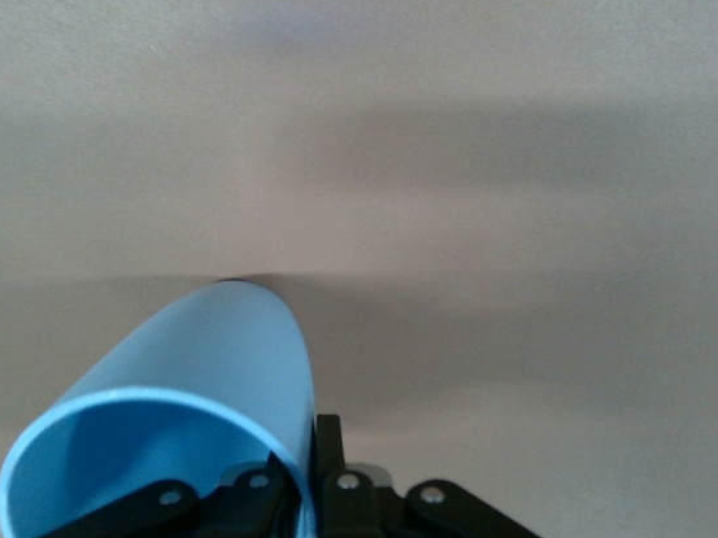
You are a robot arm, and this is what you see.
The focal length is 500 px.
Question: Locate the cup and estimate the distance from the camera (centimetres).
Answer: (209, 364), 13.2 cm

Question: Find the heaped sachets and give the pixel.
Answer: I'd need a view that shows the heaped sachets, and this one doesn't.

Question: Looking at this photo, what's the depth of pixel (134, 463), in centimetres?
Answer: 17.2 cm.

Question: Compare the depth of pixel (11, 460) and pixel (712, 366); which is closer to the camera?
Answer: Pixel (11, 460).

